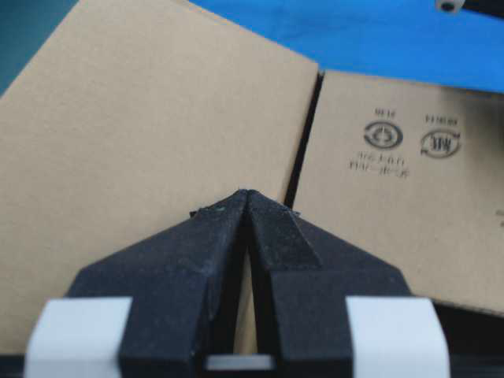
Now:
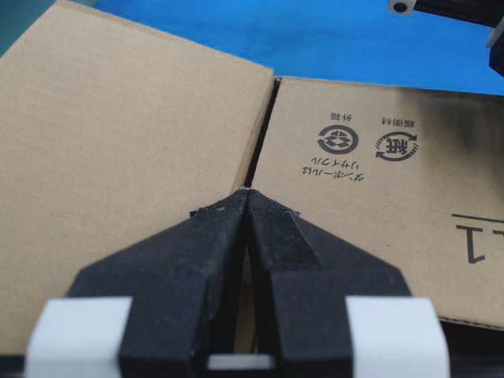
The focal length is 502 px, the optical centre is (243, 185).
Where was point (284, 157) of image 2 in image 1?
[331, 150]
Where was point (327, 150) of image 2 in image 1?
[373, 145]
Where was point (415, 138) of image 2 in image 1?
[458, 136]
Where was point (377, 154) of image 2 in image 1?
[422, 151]
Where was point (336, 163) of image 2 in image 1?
[382, 159]
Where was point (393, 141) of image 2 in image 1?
[437, 139]
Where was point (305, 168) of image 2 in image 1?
[351, 163]
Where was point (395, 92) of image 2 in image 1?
[439, 90]
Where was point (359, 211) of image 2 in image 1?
[403, 204]
